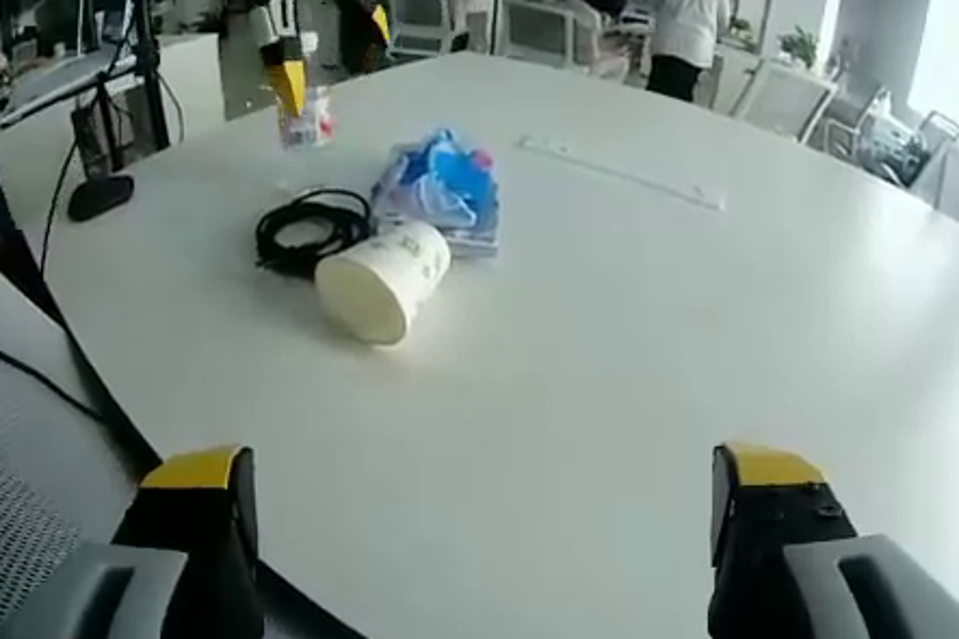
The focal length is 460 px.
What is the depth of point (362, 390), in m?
0.277
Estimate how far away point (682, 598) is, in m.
0.169
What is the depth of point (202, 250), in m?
0.384
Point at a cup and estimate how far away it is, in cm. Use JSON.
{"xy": [373, 284], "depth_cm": 28.5}
